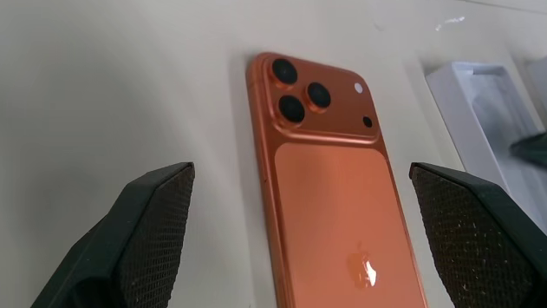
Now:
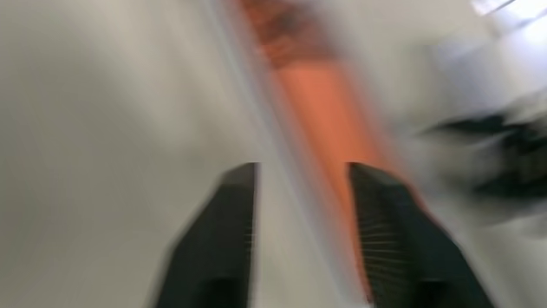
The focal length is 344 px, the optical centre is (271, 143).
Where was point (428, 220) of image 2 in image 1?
on the gripper
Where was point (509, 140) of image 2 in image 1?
out of view
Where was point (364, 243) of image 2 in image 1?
on the gripper
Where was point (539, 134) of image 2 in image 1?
out of view
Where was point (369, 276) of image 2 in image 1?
on the gripper
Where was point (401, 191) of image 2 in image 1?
on the gripper
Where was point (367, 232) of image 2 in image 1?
on the gripper
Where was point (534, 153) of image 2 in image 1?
out of view
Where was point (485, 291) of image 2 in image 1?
on the gripper
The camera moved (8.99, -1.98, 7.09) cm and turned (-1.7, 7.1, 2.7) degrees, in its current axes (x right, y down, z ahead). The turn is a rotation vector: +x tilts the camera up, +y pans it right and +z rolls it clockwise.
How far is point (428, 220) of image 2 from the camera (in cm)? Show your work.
In image 1: it moves with the camera, so can't triangulate
Estimated depth ≈ 7.1 cm
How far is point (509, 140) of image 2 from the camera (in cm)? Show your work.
In image 1: out of view, so can't triangulate
Estimated depth ≈ 23.7 cm
